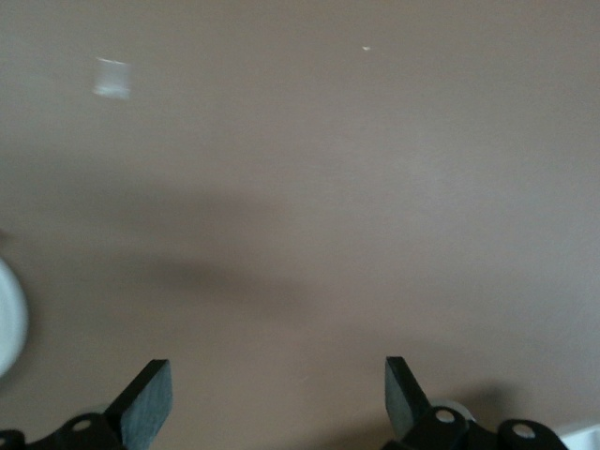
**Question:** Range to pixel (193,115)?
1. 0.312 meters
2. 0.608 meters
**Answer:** 1

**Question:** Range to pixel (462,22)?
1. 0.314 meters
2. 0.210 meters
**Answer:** 1

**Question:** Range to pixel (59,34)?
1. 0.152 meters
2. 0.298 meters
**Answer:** 2

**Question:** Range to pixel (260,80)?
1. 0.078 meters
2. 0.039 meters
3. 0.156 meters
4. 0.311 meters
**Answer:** 4

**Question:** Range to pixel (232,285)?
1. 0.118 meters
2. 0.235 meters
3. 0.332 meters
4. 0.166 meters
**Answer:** 3

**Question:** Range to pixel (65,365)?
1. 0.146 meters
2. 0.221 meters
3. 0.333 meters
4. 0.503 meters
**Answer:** 3

